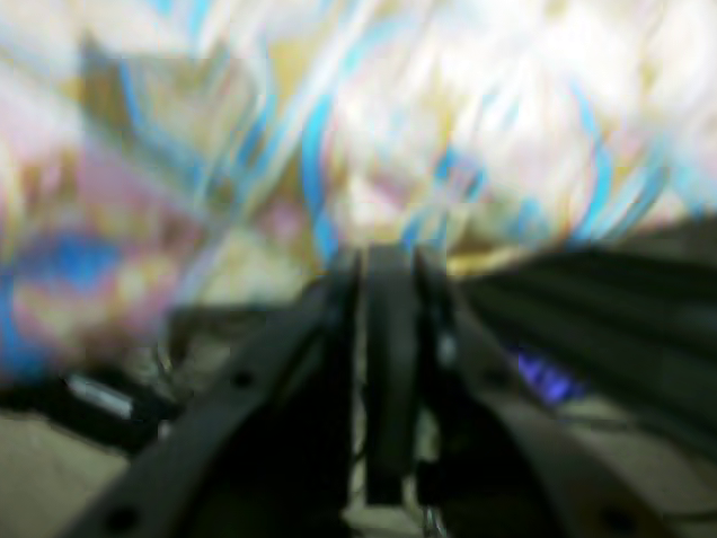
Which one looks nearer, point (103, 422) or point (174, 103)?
point (174, 103)

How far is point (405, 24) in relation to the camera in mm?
161

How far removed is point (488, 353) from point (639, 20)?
12.7 centimetres

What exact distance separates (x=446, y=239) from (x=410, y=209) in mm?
13

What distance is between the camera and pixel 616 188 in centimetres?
17.3

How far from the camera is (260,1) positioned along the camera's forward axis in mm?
155

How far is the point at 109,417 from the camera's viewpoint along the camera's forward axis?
0.880 metres

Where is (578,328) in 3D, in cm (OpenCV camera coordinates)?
(10.6, 2.9, 28.8)

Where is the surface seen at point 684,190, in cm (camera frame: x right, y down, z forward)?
(9.5, -2.3, 17.7)

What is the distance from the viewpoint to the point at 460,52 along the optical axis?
16.4 centimetres

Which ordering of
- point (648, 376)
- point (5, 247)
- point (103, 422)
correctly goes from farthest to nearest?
point (103, 422)
point (648, 376)
point (5, 247)

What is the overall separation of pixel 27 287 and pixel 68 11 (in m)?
0.065

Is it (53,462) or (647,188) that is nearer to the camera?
(647,188)

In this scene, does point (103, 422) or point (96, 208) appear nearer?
point (96, 208)

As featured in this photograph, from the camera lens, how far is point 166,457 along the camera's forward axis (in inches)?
2.84

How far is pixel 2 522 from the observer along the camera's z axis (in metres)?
0.914

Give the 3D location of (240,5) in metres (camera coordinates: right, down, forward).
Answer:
(-0.028, -0.063, 0.155)

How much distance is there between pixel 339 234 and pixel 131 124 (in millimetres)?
56

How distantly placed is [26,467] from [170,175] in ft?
3.058

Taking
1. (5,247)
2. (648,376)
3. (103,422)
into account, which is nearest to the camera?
(5,247)

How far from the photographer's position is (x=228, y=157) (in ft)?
0.515

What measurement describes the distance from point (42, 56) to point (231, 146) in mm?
46

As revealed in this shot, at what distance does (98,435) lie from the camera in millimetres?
881
